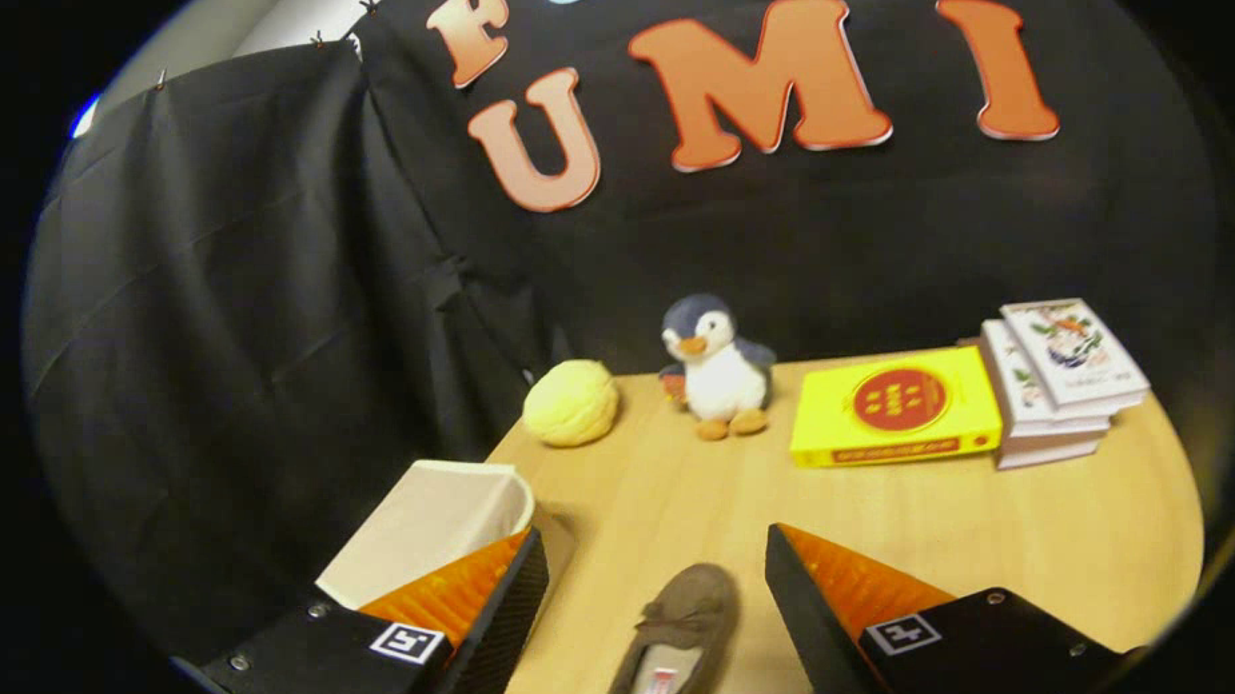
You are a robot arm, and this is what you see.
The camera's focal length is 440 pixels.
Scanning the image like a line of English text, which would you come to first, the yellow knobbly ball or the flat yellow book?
the yellow knobbly ball
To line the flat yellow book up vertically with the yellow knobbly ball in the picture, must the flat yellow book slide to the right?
no
